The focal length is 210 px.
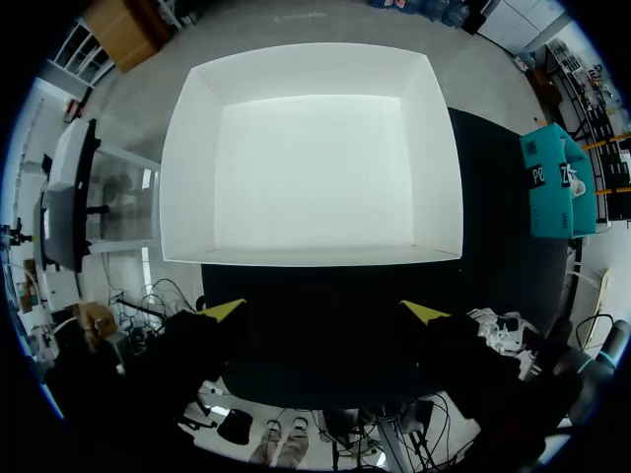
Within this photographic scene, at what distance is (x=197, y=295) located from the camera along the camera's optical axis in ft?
3.804

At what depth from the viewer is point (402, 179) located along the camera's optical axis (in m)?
0.346

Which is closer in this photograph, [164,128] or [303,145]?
[303,145]

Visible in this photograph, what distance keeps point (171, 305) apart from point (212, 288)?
124.5 cm

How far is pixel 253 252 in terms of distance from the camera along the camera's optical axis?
31.7cm

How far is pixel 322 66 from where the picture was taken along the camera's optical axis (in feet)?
0.889

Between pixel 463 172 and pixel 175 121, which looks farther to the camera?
pixel 463 172

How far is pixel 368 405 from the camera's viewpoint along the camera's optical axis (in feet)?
1.176

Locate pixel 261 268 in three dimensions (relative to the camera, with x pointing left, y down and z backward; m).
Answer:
(0.102, 0.064, -0.354)

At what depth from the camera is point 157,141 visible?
3.908ft

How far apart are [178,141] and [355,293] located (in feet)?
1.249

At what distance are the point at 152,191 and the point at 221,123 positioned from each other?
4.535ft

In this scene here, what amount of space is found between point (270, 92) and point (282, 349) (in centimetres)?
50.3

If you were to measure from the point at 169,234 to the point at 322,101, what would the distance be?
0.349 m

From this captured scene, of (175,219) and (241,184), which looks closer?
(175,219)

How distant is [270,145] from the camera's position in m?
0.347

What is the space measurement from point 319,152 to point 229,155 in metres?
0.172

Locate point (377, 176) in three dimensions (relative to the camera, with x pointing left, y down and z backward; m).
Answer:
(-0.101, -0.097, -0.346)

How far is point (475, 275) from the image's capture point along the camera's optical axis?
349 mm

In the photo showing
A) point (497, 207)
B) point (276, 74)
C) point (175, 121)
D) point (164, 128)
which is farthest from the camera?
point (164, 128)

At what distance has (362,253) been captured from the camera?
0.286 meters

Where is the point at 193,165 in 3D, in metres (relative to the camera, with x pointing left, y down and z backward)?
(0.203, -0.108, -0.278)

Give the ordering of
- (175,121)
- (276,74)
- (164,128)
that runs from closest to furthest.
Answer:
(175,121)
(276,74)
(164,128)
